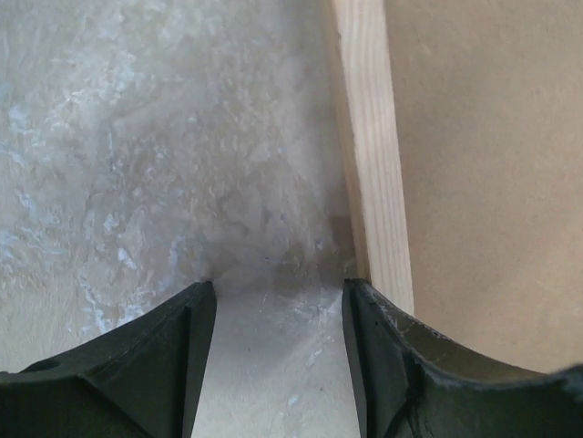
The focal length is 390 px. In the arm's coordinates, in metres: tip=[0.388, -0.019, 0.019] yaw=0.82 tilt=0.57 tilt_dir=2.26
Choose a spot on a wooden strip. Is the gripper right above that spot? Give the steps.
Wooden strip: at (357, 36)
Where the gripper would land: (279, 282)
Error right in the image: about 0.026 m
Error up in the image: about 0.089 m
Image right, in the arm's axes = (cos(yaw), sin(yaw)) = (cos(0.82), sin(0.82)) = (0.682, 0.731)
Image up, in the arm's axes = (-sin(yaw), cos(yaw)) = (-0.731, 0.682)
Move = error right * image right + error up * image up = 0.026 * (0.682, 0.731) + 0.089 * (-0.731, 0.682) = (-0.047, 0.080) m
Target = tip + move = (0.388, -0.019) + (-0.047, 0.080) = (0.341, 0.061) m
Length of the move = sqrt((-0.047)^2 + 0.080^2) = 0.093 m
Lined up (within 0.02 m)? 0.093 >= 0.02, so no
